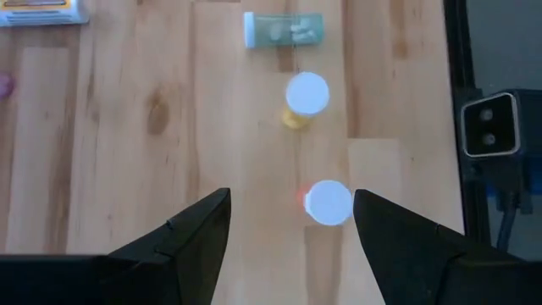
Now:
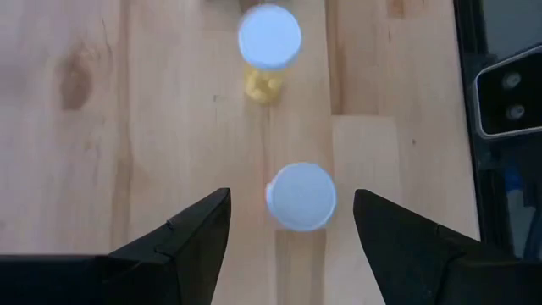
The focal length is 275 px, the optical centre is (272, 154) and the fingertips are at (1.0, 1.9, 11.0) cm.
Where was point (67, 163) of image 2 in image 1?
[152, 174]
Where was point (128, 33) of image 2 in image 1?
[194, 76]
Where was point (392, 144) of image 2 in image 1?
[395, 160]
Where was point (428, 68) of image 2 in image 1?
[425, 99]
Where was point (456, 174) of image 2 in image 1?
[446, 184]
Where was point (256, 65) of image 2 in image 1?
[297, 112]
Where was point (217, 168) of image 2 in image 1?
[261, 178]
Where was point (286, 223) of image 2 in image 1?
[317, 219]
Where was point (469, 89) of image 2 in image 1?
[458, 116]
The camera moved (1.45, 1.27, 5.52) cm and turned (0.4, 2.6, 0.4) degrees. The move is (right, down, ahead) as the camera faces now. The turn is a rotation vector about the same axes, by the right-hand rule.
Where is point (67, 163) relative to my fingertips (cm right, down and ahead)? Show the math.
Same point in image 1: (152, 174)
Lens distortion: small
With the camera's turn undone = (152, 174) rotated by (-0.4, -2.6, -0.4) degrees = (137, 177)
Disparity in x = 137 − 67 = 70 px
Pixels from centre = 137 − 272 = -135 px
Depth = (focal length × move right − pixels from centre × move ahead) ÷ disparity = (275 × 1.45 − (-135) × 5.52) ÷ 70 = (398.75 − (-745.2)) ÷ 70 = 1143.95 ÷ 70 = 16.3 cm
Right of the camera ≈ -12.3 cm
Down from the camera ≈ 0.5 cm
From the fingertips = (right, down, depth) − fingertips = (-12.3, 0.5, 16.3) − (1.0, 1.9, 11.0) = (-13.3, -1.4, 5.3) cm
Between the fingers? no
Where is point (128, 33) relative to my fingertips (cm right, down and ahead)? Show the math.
Same point in image 1: (194, 76)
Lens distortion: small
With the camera's turn undone = (194, 76) rotated by (-0.4, -2.6, -0.4) degrees = (180, 78)
Disparity in x = 180 − 128 = 52 px
Pixels from centre = 180 − 272 = -92 px
Depth = (focal length × move right − pixels from centre × move ahead) ÷ disparity = (275 × 1.45 − (-92) × 5.52) ÷ 52 = (398.75 − (-507.84)) ÷ 52 = 906.59 ÷ 52 = 17.4 cm
Right of the camera ≈ -9.2 cm
Down from the camera ≈ -7.8 cm
From the fingertips = (right, down, depth) − fingertips = (-9.2, -7.8, 17.4) − (1.0, 1.9, 11.0) = (-10.2, -9.7, 6.4) cm
Between the fingers? no
